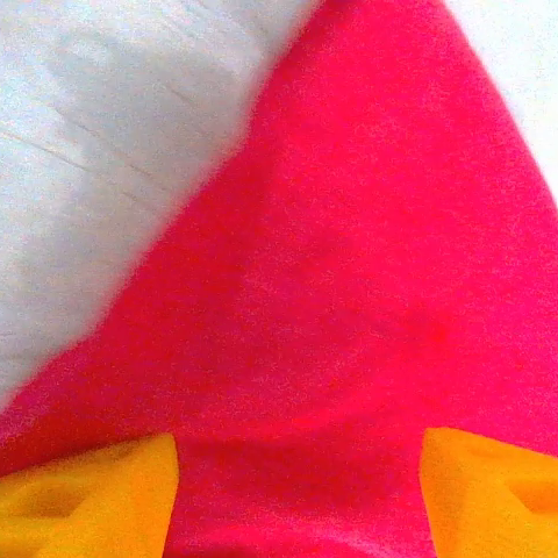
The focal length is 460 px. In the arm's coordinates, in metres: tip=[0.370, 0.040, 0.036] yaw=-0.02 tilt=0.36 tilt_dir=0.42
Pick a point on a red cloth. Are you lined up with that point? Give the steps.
Red cloth: at (374, 279)
Where the gripper would land: (278, 416)
Error right in the image: about 0.023 m
Error up in the image: about 0.030 m
Image right, in the arm's axes = (cos(yaw), sin(yaw)) = (cos(-0.02), sin(-0.02)) = (1.000, -0.020)
Image up, in the arm's axes = (-sin(yaw), cos(yaw)) = (0.020, 1.000)
Move = error right * image right + error up * image up = 0.023 * (1.000, -0.020) + 0.030 * (0.020, 1.000) = (0.024, 0.030) m
New position = tip + move = (0.370, 0.040) + (0.024, 0.030) = (0.394, 0.070) m
Length of the move = sqrt(0.024^2 + 0.030^2) = 0.038 m
Lined up (within 0.02 m)? 0.038 >= 0.02, so no
